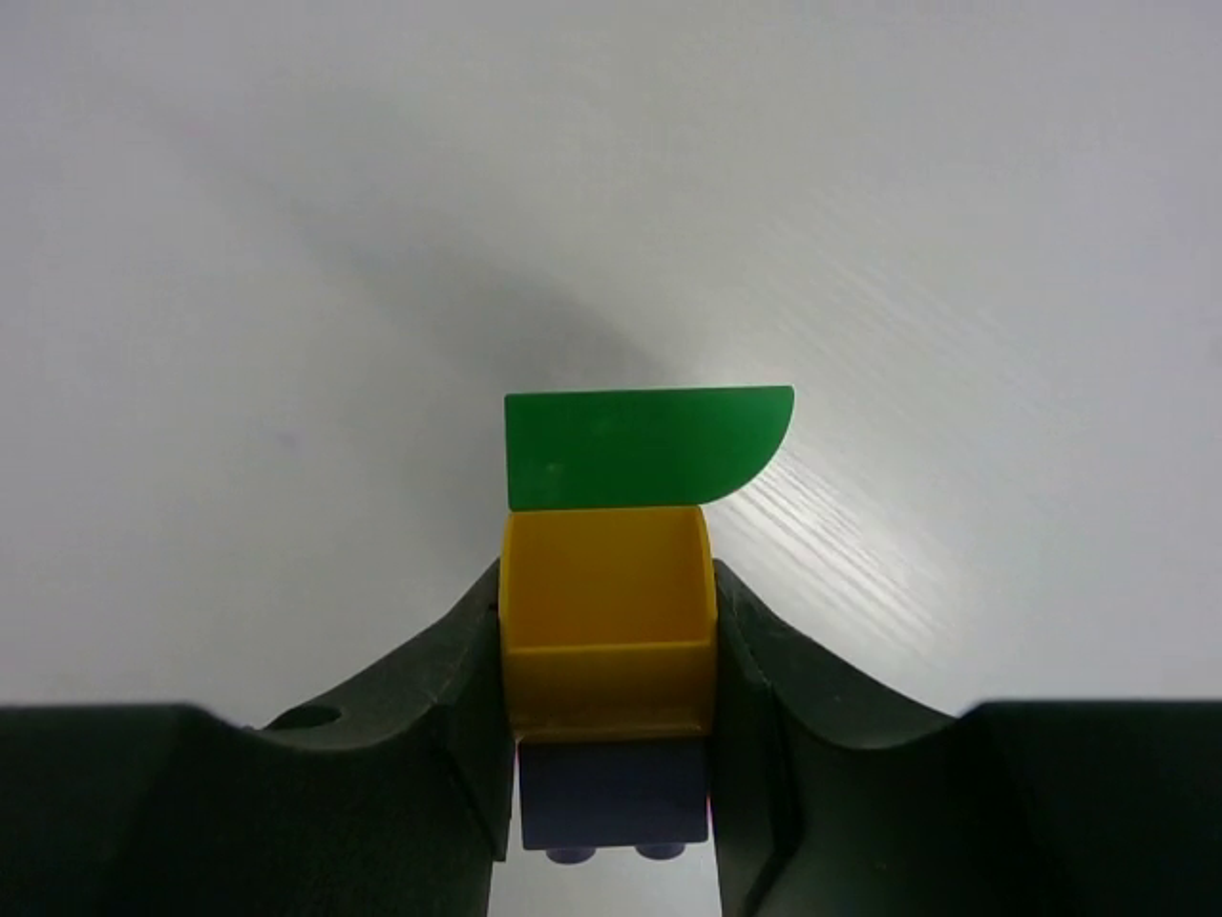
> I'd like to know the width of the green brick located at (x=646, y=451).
0.7 in.
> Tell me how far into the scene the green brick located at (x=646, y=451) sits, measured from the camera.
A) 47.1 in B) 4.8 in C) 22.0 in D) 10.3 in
B) 4.8 in
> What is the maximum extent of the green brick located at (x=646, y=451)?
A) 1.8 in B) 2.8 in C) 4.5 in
A) 1.8 in
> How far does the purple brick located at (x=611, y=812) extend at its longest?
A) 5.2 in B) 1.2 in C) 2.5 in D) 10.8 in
B) 1.2 in
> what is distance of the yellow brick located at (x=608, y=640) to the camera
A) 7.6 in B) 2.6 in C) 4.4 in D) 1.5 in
C) 4.4 in
